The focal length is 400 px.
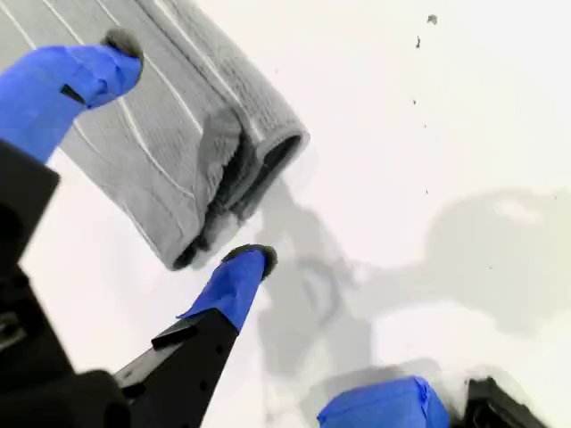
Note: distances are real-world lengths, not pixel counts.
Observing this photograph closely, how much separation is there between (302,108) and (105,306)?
18.7 cm

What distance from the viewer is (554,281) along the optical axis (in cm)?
16.4

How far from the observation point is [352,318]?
20.7cm

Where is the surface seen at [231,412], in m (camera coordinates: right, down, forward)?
(-0.036, 0.127, 0.258)

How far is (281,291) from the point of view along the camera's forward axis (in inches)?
8.72

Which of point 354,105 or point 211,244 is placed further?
point 211,244

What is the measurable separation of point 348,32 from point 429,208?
0.083 m

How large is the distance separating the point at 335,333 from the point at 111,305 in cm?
15.0

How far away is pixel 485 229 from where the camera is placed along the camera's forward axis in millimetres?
172

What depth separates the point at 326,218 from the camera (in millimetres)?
201

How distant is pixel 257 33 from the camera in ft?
0.608

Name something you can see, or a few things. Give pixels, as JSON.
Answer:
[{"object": "layered towel", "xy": [126, 152]}]

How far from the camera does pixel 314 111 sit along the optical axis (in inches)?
7.37

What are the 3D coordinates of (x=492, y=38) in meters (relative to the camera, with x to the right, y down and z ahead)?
(0.075, -0.064, 0.148)

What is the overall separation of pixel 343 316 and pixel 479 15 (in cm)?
14.6

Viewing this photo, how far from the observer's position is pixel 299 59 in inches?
7.15

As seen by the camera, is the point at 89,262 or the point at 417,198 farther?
the point at 89,262
